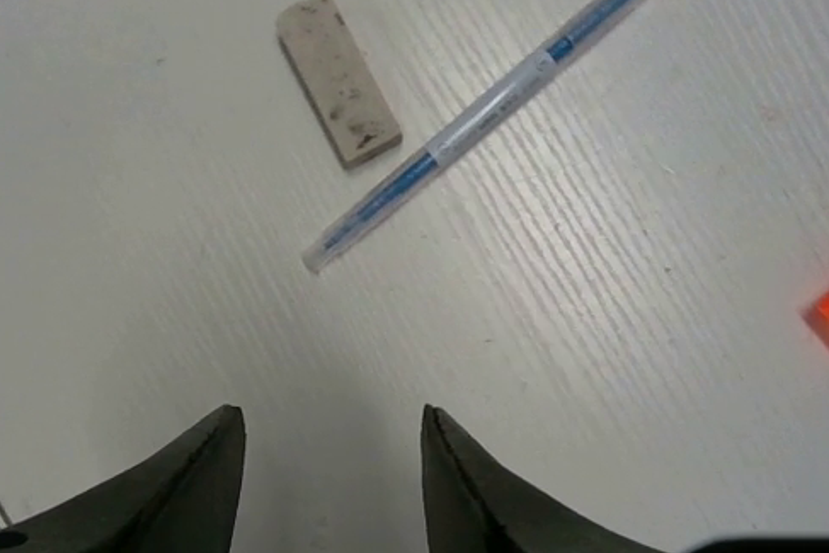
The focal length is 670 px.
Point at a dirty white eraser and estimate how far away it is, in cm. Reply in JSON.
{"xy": [356, 118], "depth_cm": 21.5}
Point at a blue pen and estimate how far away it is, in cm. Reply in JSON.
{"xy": [535, 74], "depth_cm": 21.5}
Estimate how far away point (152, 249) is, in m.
0.234
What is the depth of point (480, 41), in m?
0.219
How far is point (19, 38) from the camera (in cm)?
23.7
